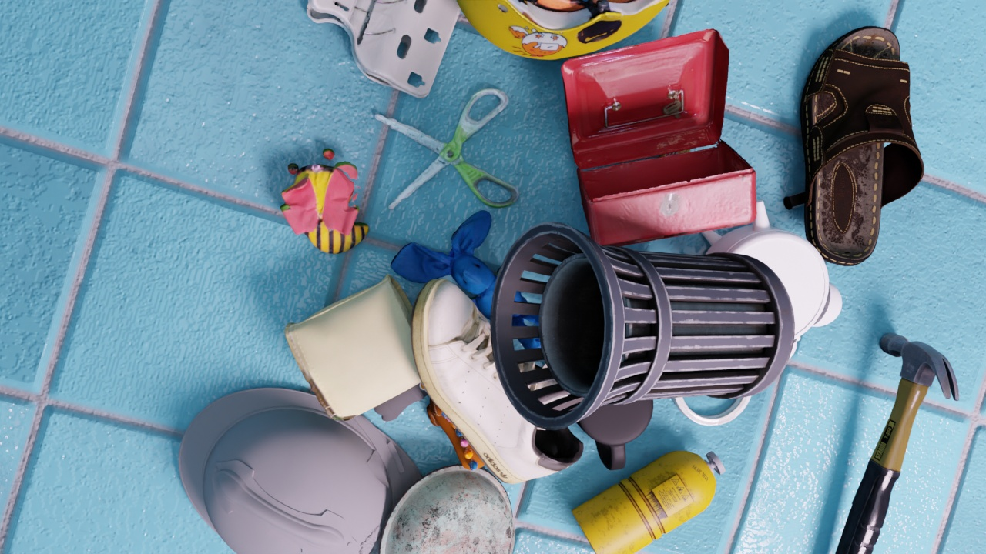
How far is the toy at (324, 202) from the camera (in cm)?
71.1
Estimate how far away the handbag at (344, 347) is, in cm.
69.8
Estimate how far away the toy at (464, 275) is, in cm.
72.4
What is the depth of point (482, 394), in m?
0.626
